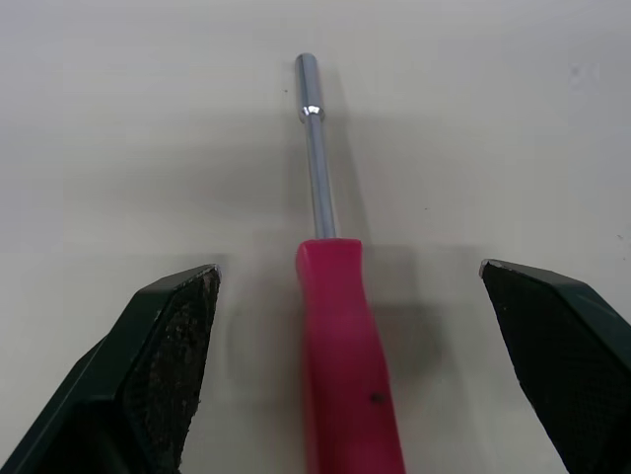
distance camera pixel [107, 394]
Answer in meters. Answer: I'd estimate 0.055 meters.
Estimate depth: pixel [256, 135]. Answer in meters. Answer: That's 0.139 meters.
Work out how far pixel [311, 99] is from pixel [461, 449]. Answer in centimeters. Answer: Straight line: 12.1 centimeters.
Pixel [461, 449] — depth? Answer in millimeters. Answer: It's about 96 millimeters away.
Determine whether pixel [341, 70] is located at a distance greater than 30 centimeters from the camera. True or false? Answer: false
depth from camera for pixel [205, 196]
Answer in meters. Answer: Maybe 0.126 meters.
